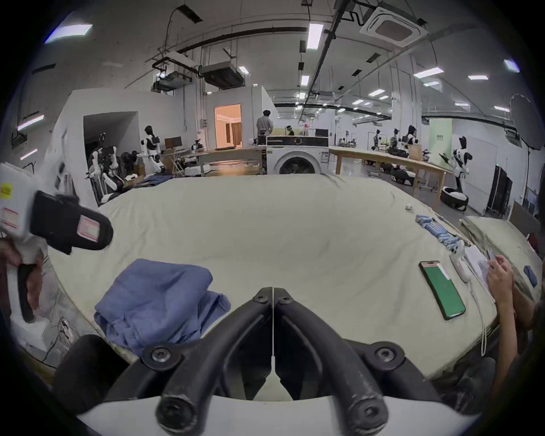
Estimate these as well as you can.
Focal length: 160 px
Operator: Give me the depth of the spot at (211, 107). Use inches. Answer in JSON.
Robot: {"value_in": 207.1}
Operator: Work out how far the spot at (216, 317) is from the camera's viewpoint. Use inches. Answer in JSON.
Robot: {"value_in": 8.3}
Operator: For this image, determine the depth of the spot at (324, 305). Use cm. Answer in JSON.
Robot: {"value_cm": 22.8}
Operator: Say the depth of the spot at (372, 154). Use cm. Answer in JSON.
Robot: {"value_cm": 128.2}
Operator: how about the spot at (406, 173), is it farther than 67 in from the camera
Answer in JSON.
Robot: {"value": true}
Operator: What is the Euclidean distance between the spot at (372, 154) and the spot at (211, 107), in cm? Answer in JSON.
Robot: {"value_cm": 653.7}
